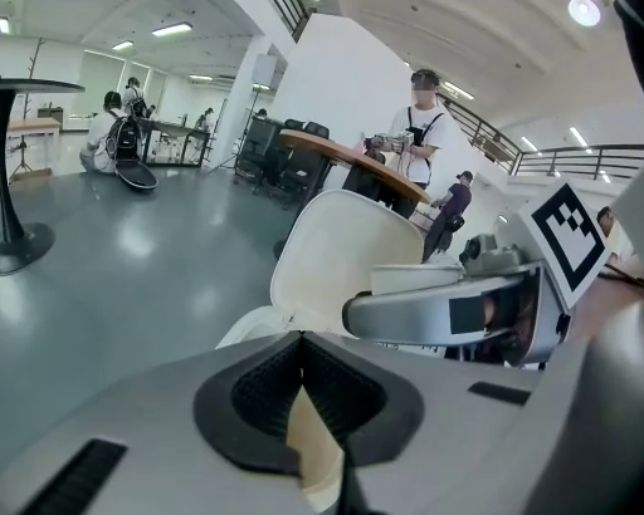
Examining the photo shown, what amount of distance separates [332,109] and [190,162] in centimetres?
255.5

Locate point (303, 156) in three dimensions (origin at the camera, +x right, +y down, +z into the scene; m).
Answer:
(-0.241, -1.455, 2.501)

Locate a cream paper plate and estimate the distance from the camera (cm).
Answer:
(341, 255), 30.1 cm

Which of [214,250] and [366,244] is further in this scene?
[214,250]

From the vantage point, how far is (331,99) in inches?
108.14

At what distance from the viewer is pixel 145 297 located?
572 millimetres

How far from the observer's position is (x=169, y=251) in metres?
0.84

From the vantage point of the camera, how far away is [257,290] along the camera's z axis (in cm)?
97.1

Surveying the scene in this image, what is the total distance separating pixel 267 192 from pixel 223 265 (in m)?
1.99

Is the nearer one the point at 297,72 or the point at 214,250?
the point at 214,250

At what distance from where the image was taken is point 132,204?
3.118ft

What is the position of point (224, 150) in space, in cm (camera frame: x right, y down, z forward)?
(-162.2, -182.0, 266.4)

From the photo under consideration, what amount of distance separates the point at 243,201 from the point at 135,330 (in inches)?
70.02

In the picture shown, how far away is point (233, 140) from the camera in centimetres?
271.5

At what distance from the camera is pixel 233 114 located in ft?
7.87

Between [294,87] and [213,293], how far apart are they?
3.89m

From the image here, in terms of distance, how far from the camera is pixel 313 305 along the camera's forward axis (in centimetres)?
33.4

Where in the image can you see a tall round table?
(3, 161)

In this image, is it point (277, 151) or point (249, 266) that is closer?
point (249, 266)
